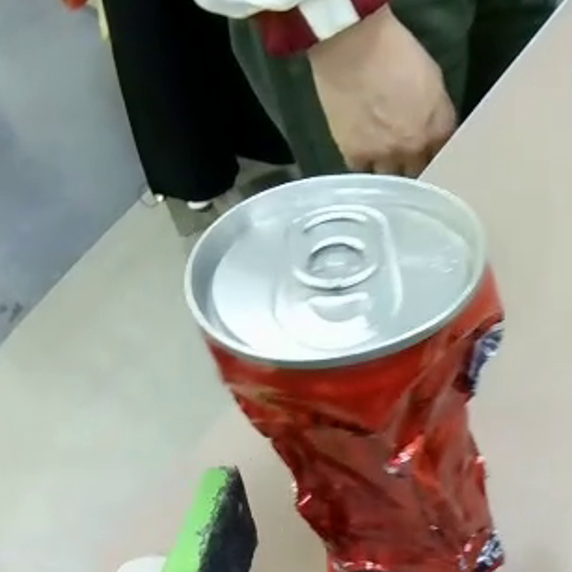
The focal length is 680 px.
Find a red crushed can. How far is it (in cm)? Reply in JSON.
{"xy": [341, 293], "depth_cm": 10.6}
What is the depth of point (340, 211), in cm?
12.3
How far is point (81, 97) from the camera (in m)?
1.924
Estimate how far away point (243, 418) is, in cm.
23.1
